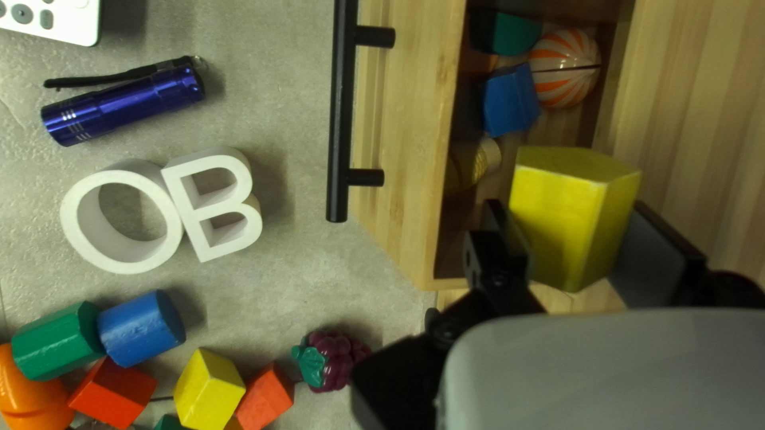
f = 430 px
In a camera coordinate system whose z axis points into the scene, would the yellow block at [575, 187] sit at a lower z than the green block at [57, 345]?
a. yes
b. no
a. yes
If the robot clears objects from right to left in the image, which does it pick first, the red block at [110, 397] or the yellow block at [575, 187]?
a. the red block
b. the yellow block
b. the yellow block
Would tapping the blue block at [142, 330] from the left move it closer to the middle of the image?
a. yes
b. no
a. yes
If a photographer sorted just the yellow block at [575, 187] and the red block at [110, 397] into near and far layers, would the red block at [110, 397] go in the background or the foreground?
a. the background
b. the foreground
a. the background
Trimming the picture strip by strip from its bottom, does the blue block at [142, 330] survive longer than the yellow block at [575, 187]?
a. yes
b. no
b. no
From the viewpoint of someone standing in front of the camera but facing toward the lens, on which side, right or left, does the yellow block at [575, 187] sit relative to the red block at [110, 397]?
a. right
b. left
b. left
